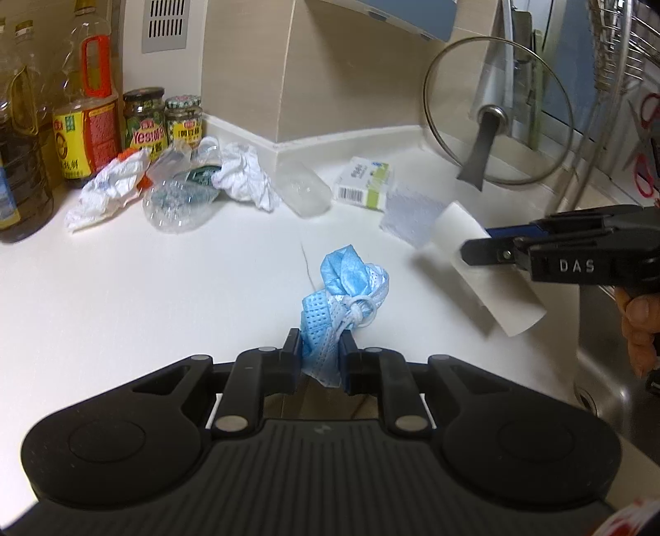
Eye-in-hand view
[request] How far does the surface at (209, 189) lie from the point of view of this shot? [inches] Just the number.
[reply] 12.3
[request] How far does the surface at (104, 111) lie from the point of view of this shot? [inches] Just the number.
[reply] 12.0
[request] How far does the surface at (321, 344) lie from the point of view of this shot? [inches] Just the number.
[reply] 5.6
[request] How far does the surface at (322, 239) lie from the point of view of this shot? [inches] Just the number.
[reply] 13.1
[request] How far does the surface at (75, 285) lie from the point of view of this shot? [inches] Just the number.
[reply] 8.8
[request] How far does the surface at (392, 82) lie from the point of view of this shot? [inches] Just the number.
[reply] 19.1
